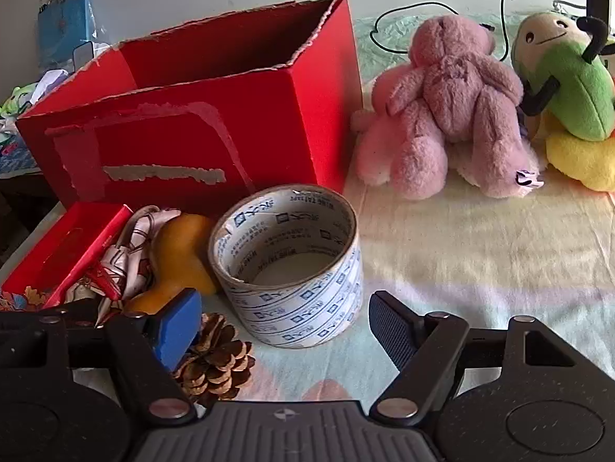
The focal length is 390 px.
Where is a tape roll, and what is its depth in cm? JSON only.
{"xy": [286, 263], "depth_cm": 23.2}
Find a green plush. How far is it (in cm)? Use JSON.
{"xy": [555, 56], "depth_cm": 19.7}
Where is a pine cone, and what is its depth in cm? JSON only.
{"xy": [217, 364], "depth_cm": 17.0}
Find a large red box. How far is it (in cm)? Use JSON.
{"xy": [191, 117], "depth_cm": 21.1}
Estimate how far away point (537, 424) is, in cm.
4.4
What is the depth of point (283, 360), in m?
0.189
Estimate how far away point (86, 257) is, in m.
0.204
